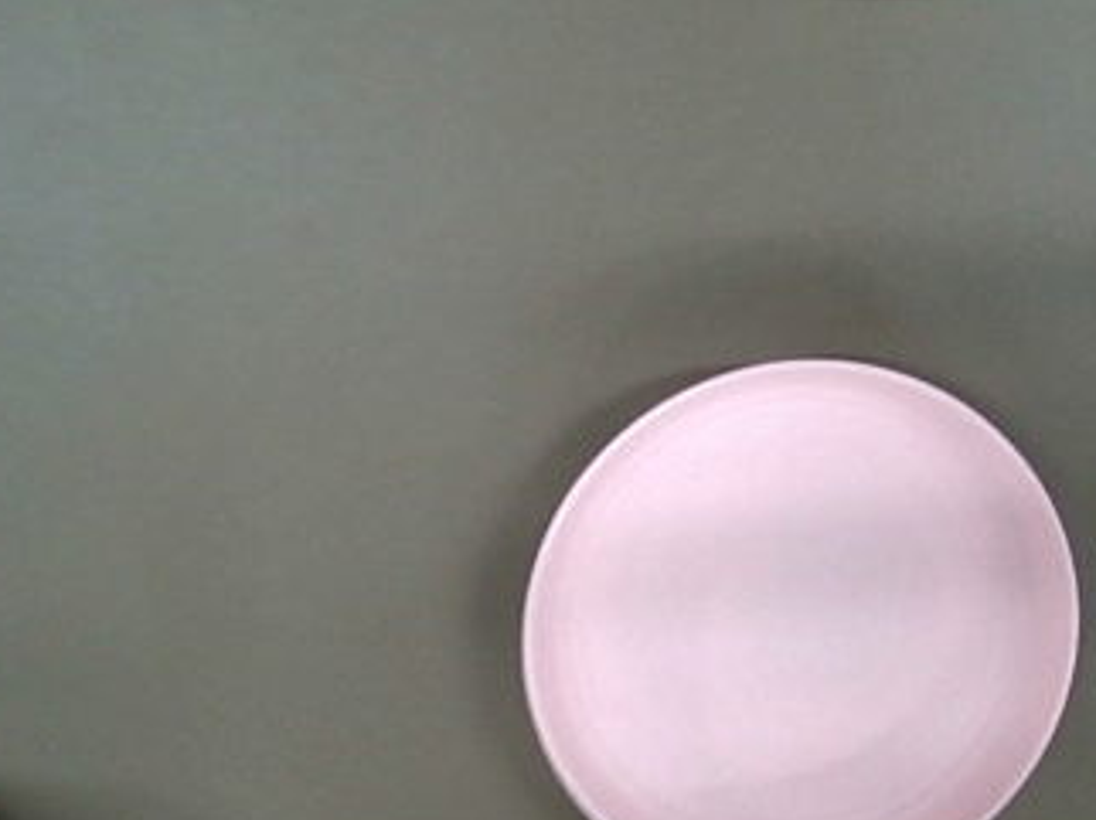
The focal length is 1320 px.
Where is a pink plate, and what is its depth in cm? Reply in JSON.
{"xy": [801, 603], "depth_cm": 48.9}
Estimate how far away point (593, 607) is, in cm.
47.5
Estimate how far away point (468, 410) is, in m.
0.456
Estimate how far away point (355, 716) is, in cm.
47.7
